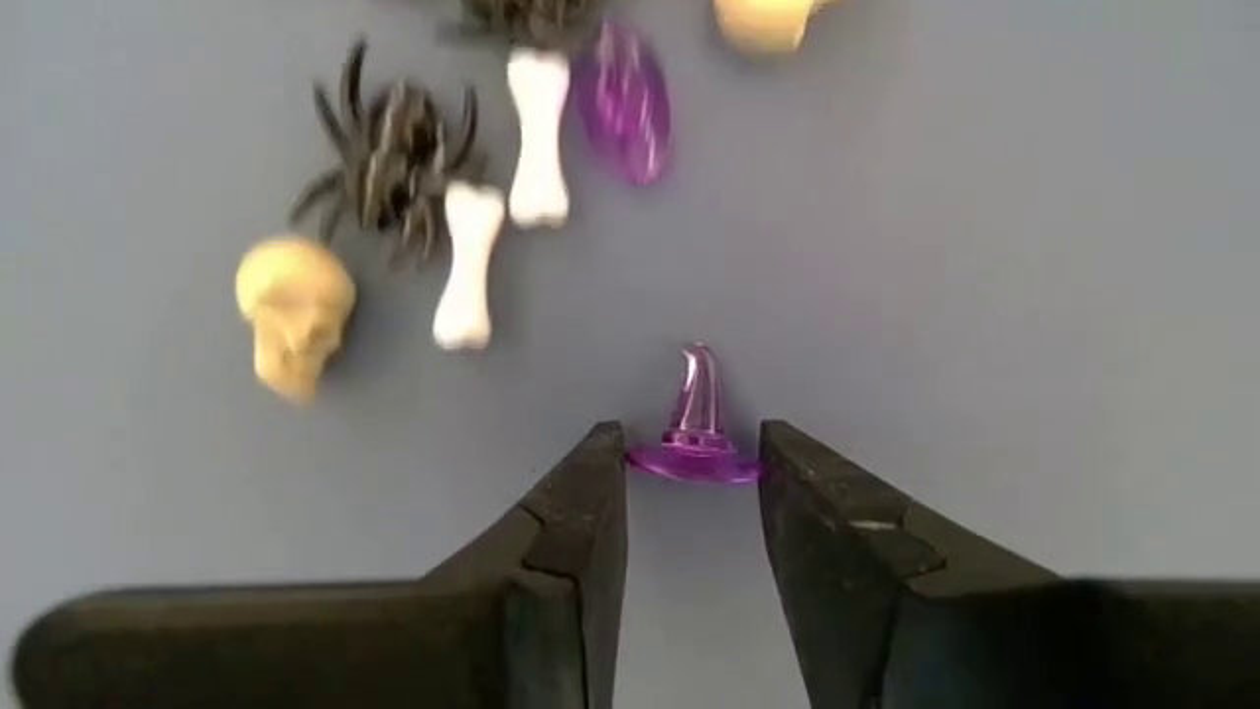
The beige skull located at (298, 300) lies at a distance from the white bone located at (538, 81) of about 49mm.
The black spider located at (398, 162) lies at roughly 100mm from the camera.
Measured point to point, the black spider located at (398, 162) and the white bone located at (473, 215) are 14mm apart.
